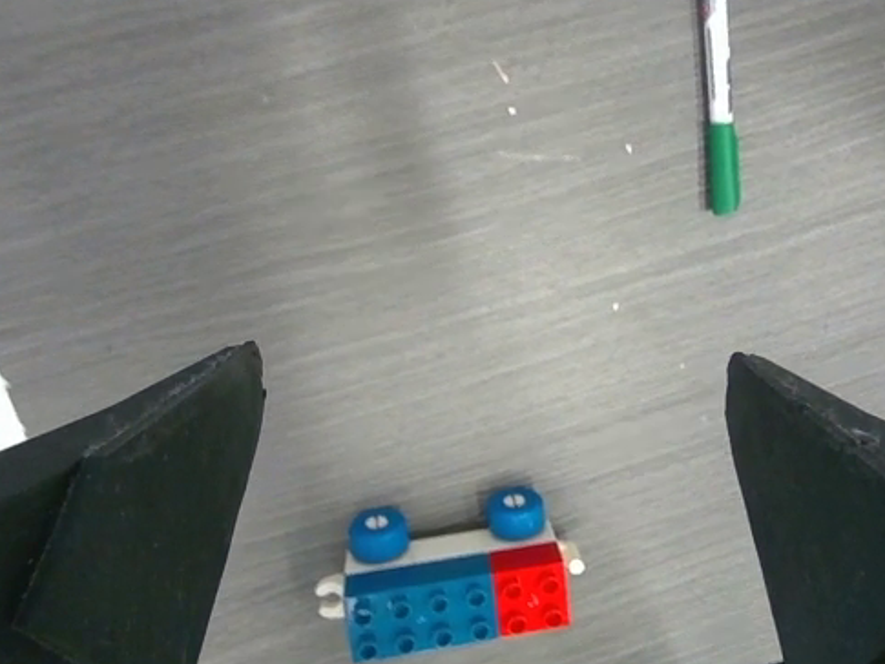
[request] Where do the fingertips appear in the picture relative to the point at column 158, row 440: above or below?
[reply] above
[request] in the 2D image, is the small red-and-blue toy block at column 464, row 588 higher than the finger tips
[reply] no
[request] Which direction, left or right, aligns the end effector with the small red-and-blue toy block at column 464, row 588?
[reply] left
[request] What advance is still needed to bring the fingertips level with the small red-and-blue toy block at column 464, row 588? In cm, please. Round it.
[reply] 3
